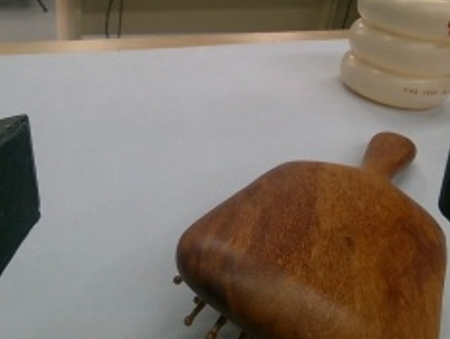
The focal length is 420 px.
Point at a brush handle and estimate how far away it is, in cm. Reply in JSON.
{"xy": [391, 147], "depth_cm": 27.0}
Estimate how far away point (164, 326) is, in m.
0.166
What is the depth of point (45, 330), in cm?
15.9
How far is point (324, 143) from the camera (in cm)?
31.2
